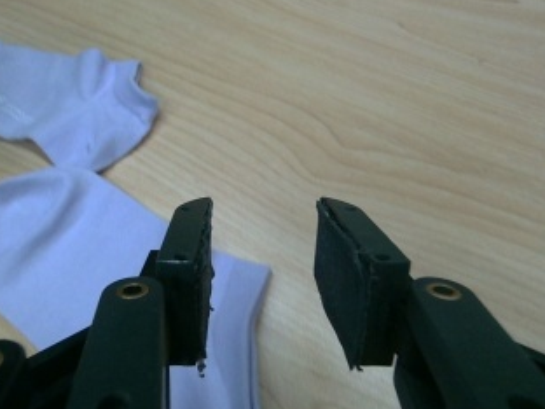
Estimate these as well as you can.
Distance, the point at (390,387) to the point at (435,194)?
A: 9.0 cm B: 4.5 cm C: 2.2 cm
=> A
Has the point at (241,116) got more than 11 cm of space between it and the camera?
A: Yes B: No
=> A
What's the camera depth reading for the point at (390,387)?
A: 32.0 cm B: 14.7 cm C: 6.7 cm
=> B
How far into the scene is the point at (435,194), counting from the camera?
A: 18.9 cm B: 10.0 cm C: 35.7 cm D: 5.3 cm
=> A
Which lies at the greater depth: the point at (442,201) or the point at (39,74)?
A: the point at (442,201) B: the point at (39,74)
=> B
